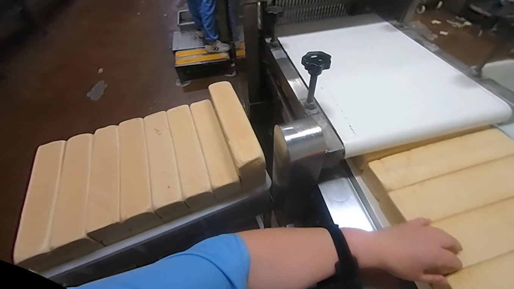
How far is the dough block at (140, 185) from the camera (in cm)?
65.3
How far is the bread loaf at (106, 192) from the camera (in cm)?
63.5
